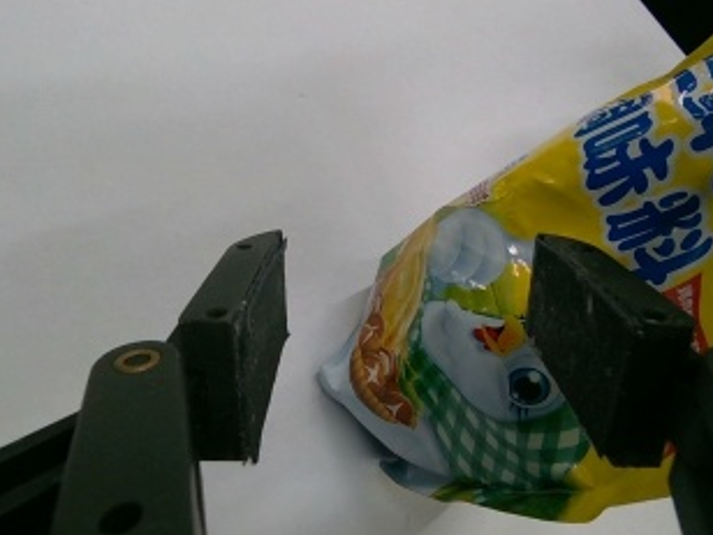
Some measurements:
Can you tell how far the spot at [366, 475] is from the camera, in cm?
approx. 18.3 cm
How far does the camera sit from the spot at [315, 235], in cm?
approx. 22.0 cm
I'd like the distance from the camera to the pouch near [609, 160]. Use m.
approx. 0.124 m
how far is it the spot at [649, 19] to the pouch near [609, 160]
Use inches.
approx. 21.4 in
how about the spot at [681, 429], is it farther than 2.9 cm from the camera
yes
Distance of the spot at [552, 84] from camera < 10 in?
no
